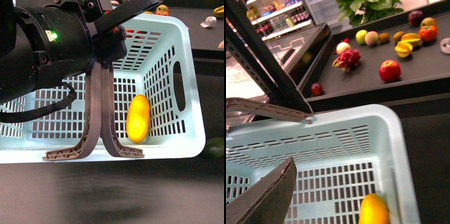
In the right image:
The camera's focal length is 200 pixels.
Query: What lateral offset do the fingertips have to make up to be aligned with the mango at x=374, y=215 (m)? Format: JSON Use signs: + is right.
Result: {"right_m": 0.021}
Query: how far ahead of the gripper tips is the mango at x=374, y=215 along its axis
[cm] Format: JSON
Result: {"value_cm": 12.5}
